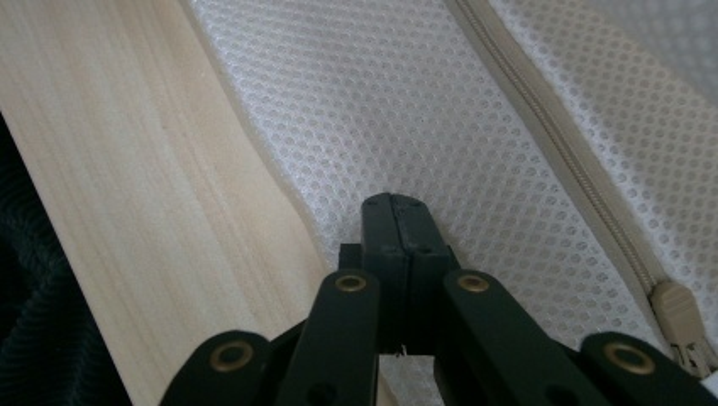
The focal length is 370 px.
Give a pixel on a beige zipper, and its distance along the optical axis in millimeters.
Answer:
(561,153), 101 millimeters

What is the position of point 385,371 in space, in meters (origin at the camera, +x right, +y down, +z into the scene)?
(0.007, 0.045, 0.097)

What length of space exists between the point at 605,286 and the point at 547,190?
0.03m

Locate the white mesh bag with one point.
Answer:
(407, 110)

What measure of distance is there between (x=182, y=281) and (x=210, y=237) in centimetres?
1.6

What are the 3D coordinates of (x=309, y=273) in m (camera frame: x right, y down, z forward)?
(-0.015, 0.021, 0.112)

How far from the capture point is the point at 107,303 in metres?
0.11

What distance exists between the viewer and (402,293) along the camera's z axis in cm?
7.0

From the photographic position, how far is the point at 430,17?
4.38 inches

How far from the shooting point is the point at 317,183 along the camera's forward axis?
0.338ft

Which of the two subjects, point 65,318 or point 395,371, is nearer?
point 395,371

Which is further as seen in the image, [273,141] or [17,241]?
[17,241]

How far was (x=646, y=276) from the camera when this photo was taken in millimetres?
96

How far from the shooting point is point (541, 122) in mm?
103

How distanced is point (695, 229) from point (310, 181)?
105 mm

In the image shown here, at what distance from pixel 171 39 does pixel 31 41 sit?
0.155 feet

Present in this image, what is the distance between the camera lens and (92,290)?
0.11 meters

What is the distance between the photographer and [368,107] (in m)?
0.11
